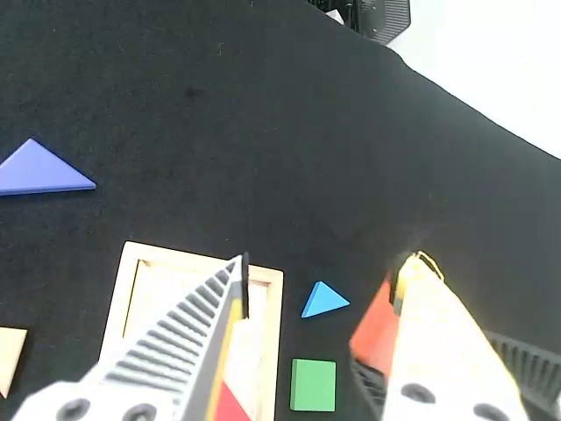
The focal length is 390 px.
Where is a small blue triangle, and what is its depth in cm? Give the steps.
Position in the image: (324, 301)
Edge pixels: (317, 281), (326, 312)
Size in the image = √((326 - 317)² + (312 - 281)²) = 32 px
Actual size ≈ 2.6 cm
Depth = focal length · actual size / size in the image = 390 · 2.6 / 32 = 31.7 cm
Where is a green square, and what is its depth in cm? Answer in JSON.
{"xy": [313, 384], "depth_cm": 30.7}
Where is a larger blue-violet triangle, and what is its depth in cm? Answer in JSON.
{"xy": [39, 171], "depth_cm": 26.0}
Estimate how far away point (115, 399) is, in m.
0.073
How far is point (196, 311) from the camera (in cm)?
10.2
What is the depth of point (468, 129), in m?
0.553
